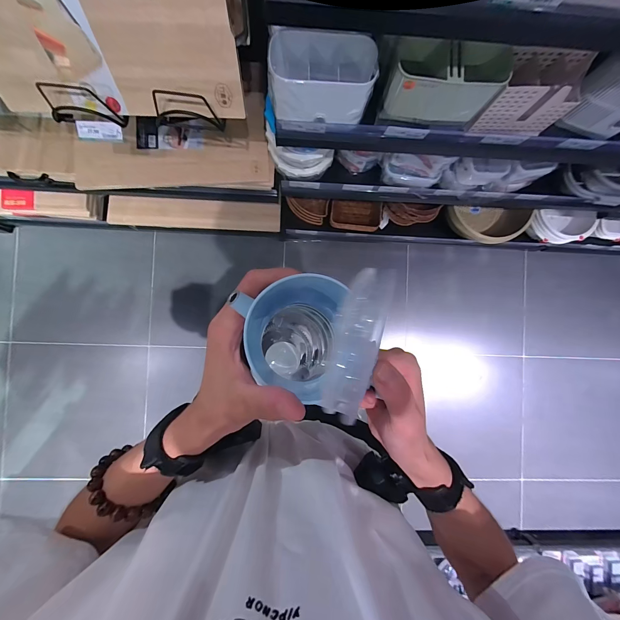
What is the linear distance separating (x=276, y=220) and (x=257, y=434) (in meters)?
1.067

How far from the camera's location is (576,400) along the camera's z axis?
4.703ft

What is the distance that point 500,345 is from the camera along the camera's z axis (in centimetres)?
148.4

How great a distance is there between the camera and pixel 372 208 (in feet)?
4.050

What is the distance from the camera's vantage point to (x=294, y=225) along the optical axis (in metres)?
1.250

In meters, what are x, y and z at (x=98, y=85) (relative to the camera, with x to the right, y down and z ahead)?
(-0.432, -0.458, 0.601)

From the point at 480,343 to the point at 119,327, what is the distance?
6.010 ft

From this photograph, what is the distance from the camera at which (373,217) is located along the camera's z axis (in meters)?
1.199

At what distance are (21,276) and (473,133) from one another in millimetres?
1756

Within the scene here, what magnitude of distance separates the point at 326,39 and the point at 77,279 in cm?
140.9

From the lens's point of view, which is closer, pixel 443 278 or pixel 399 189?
pixel 399 189

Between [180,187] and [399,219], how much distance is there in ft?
2.726

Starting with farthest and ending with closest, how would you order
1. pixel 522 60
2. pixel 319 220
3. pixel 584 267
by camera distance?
pixel 584 267 → pixel 319 220 → pixel 522 60

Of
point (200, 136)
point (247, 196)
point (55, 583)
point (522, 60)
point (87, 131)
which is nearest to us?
point (55, 583)

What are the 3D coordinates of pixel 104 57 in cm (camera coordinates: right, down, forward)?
(-38.9, -47.9, 55.9)

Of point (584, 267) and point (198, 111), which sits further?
point (584, 267)

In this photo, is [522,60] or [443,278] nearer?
[522,60]

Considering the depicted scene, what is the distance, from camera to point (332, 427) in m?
0.352

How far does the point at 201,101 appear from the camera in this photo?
1.980 ft

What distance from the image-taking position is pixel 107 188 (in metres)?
0.929

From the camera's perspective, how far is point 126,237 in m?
1.429

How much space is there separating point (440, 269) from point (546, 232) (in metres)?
0.428

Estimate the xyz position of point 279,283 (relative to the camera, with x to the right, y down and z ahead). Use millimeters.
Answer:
(-20, -17, 190)
